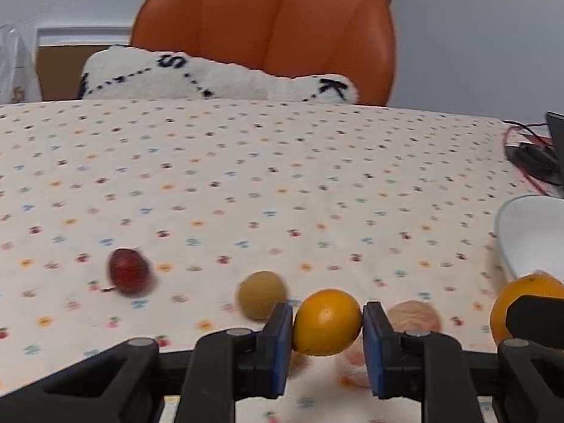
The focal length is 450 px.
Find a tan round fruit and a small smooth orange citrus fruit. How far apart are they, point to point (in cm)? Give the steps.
Tan round fruit: pixel (262, 295), depth ≈ 23.1 cm
Small smooth orange citrus fruit: pixel (326, 322), depth ≈ 14.9 cm
Offset across the image ≈ 3.5 cm
Depth offset = 23.1 - 14.9 = 8.2 cm
Straight-line distance = √(offset across the image² + depth offset²) = √(3.5² + 8.2²) = 8.9 cm
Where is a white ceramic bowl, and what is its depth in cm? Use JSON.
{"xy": [552, 235], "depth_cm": 35.5}
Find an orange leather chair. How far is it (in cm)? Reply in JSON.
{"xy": [268, 23], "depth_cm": 77.8}
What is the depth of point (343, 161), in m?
0.419
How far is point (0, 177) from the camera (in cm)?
27.8
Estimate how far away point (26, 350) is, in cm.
17.8
